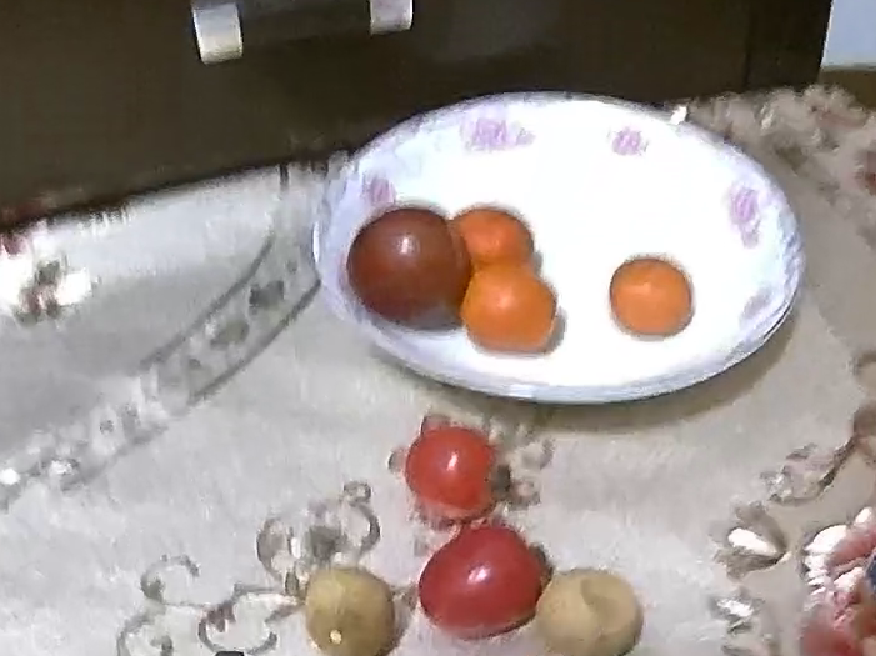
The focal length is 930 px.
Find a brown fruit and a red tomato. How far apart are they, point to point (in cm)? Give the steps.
Brown fruit: pixel (350, 615), depth ~ 24.8 cm
Red tomato: pixel (481, 581), depth ~ 24.8 cm
Gap across the image ~ 3.6 cm
Depth gap = 24.8 - 24.8 = 0.0 cm
Total distance = sqrt(gap across the image**2 + depth gap**2) = sqrt(3.6**2 + 0.0**2) = 3.6 cm
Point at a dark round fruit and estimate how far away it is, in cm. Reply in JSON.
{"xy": [406, 265], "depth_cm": 30.6}
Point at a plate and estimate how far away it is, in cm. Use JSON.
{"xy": [754, 306], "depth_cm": 30.9}
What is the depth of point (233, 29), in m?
0.34
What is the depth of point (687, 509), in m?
0.28
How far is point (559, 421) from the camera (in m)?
0.31
